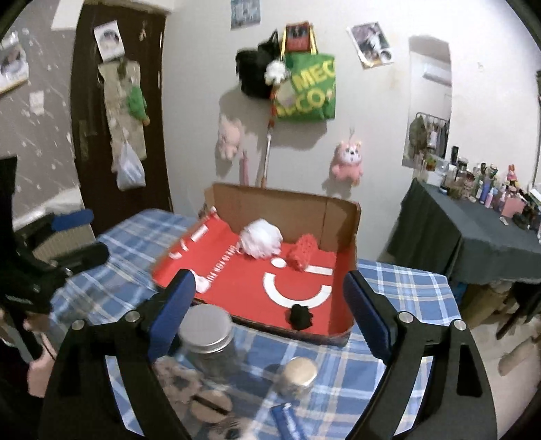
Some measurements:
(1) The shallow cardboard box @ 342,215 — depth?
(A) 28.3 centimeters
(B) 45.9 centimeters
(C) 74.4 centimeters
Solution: B
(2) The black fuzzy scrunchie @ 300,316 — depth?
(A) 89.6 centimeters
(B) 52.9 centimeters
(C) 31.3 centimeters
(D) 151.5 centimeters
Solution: C
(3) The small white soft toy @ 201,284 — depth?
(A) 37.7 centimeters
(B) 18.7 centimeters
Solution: A
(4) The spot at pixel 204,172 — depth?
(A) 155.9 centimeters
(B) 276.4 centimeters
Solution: A
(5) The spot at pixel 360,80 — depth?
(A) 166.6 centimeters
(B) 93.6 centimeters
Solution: B
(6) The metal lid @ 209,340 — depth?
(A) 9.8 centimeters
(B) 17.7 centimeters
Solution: B
